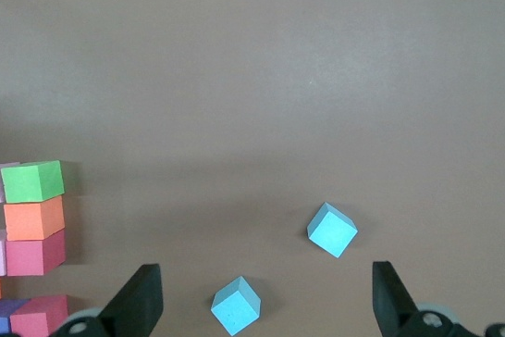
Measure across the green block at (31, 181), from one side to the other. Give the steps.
Real size: about 6.2 cm
Edge pixels: (29, 163), (35, 200)
Apparent size = sqrt((35 - 29)^2 + (200 - 163)^2) = 37 px
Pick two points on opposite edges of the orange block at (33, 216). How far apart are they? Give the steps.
Real size: about 6.2 cm
Edge pixels: (32, 202), (37, 239)
Apparent size = sqrt((37 - 32)^2 + (239 - 202)^2) = 37 px
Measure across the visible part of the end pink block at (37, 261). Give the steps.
Real size: about 5.7 cm
Edge pixels: (33, 241), (40, 275)
Apparent size = sqrt((40 - 33)^2 + (275 - 241)^2) = 35 px
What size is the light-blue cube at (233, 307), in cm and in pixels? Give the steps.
Real size: about 7.5 cm
Edge pixels: (218, 319), (255, 292)
Apparent size = sqrt((255 - 218)^2 + (319 - 292)^2) = 46 px
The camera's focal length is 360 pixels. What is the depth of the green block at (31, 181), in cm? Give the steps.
Distance from the camera = focal length * real size / apparent size = 360 * 6.2 / 37 = 60.3 cm
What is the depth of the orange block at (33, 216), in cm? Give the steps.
Distance from the camera = focal length * real size / apparent size = 360 * 6.2 / 37 = 60.3 cm
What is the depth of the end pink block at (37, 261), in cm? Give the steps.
Distance from the camera = focal length * real size / apparent size = 360 * 5.7 / 35 = 58.6 cm
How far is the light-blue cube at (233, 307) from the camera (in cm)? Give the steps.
Distance from the camera = focal length * real size / apparent size = 360 * 7.5 / 46 = 58.7 cm
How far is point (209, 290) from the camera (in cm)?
66.0
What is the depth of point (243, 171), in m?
0.64
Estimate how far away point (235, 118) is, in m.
0.63
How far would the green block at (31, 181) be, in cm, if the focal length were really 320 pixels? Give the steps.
Distance from the camera = focal length * real size / apparent size = 320 * 6.2 / 37 = 53.6 cm
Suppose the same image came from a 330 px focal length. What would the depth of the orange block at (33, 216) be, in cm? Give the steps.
Distance from the camera = focal length * real size / apparent size = 330 * 6.2 / 37 = 55.3 cm
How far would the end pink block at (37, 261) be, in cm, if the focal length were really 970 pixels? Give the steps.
Distance from the camera = focal length * real size / apparent size = 970 * 5.7 / 35 = 158.0 cm
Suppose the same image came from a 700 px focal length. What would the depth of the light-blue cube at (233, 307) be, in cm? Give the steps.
Distance from the camera = focal length * real size / apparent size = 700 * 7.5 / 46 = 114.1 cm
